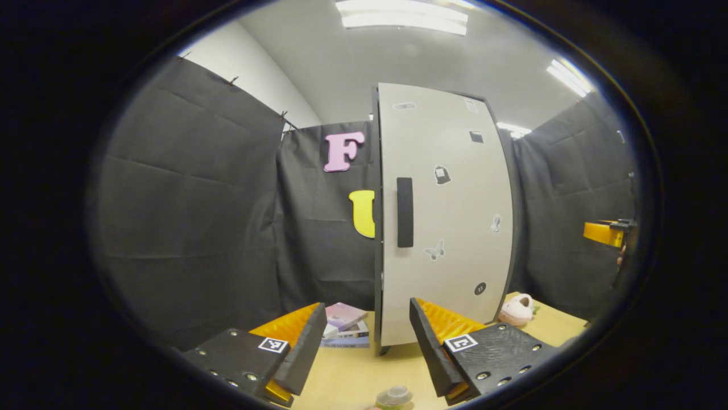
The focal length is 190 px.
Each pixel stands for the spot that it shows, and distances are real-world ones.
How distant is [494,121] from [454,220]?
15.94 inches

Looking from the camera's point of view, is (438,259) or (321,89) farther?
(321,89)

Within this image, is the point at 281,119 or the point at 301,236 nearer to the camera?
the point at 301,236

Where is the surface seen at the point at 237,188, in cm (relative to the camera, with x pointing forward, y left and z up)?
(84.7, 70.9, 11.8)

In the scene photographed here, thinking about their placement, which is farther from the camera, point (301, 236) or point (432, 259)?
point (301, 236)

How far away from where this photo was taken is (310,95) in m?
2.410

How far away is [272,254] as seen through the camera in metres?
1.022

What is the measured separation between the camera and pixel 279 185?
119.1cm

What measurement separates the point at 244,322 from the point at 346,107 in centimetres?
358.1

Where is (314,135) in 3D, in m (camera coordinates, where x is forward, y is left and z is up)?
(1.351, 0.401, 0.664)

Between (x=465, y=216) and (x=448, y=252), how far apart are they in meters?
0.111

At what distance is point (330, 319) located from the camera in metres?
0.578

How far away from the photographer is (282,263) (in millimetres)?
1044

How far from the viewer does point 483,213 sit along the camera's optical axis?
40.7 cm

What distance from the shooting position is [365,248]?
41.55 inches

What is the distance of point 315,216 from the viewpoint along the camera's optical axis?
1128 millimetres

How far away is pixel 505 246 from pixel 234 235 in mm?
1164

